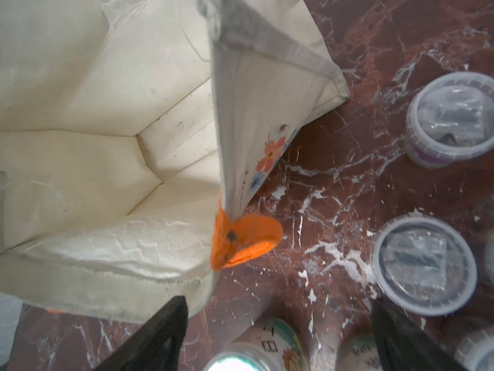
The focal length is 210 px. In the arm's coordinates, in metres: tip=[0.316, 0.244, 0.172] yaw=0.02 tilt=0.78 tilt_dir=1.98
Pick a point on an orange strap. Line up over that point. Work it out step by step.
Orange strap: pixel (245, 238)
Where the gripper would land: (328, 268)
Offset right in the picture ~ -0.024 m
Offset up in the picture ~ 0.027 m
Picture right, in the arm's axes = (cos(yaw), sin(yaw)) = (cos(0.02), sin(0.02)) = (1.000, 0.020)
Picture up, in the arm's axes = (-sin(yaw), cos(yaw)) = (-0.020, 1.000)
Move = offset right * picture right + offset up * picture up = -0.024 * (1.000, 0.020) + 0.027 * (-0.020, 1.000) = (-0.025, 0.027) m
Target = tip + move = (0.316, 0.244) + (-0.025, 0.027) = (0.291, 0.271) m
Distance to move = sqrt((-0.025)**2 + 0.027**2) = 0.037 m
Already lined up (within 0.02 m)? 0.037 >= 0.02, so no
